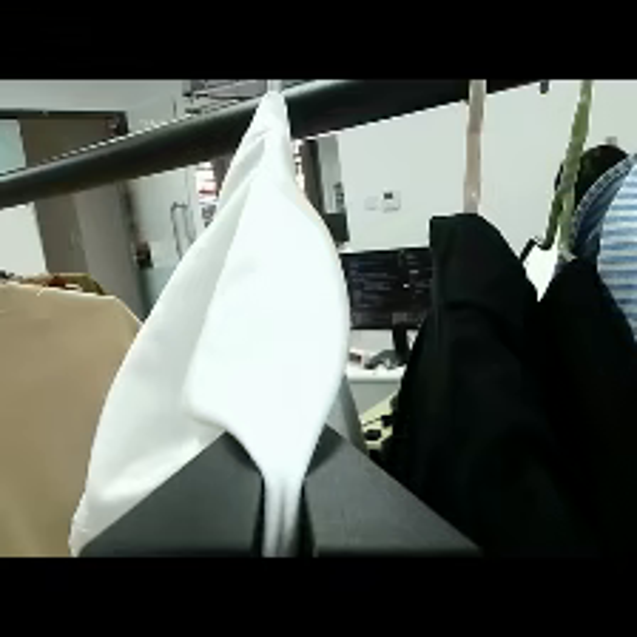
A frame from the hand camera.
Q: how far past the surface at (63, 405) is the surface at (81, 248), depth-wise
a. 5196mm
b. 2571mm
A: a
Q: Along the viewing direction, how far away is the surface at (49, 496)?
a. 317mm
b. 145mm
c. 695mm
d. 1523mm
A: c
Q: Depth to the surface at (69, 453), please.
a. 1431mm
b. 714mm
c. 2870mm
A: b
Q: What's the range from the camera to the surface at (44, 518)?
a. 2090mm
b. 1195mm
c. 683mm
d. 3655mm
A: c
